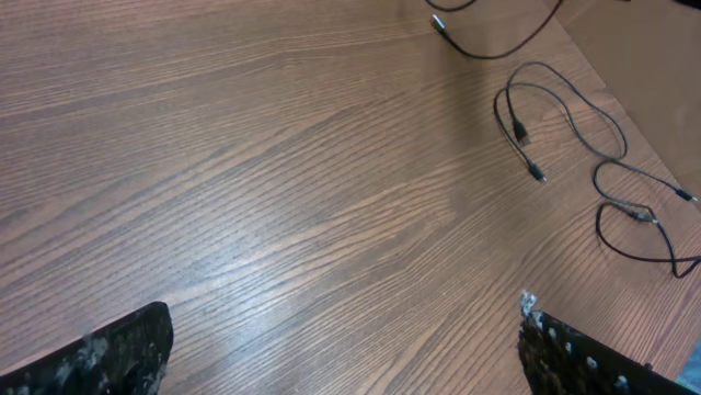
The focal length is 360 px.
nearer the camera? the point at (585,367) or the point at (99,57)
the point at (585,367)
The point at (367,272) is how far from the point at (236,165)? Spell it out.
one hundred eighty-five millimetres
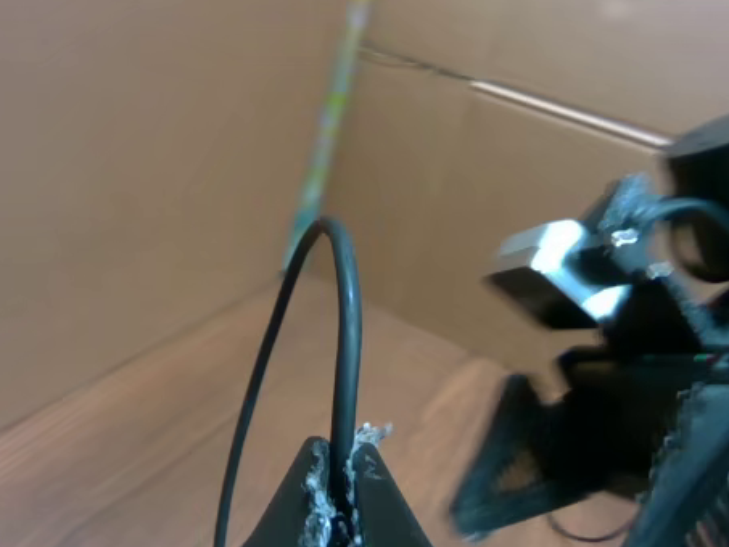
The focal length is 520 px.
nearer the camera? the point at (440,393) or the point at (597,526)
the point at (597,526)
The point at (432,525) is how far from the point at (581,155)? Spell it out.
five hundred sixty millimetres
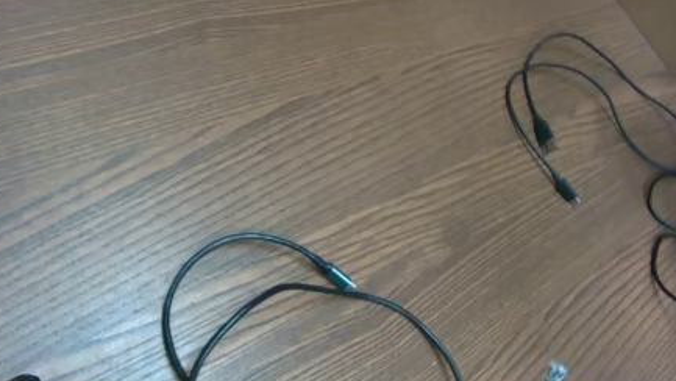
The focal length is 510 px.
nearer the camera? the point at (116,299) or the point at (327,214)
the point at (116,299)
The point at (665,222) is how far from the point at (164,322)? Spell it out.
five hundred ninety-three millimetres
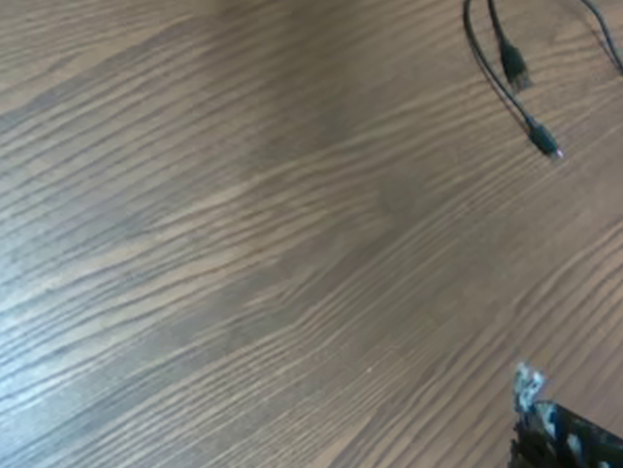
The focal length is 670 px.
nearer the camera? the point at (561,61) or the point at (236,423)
the point at (236,423)
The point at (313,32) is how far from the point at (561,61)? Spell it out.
two hundred sixty-three millimetres
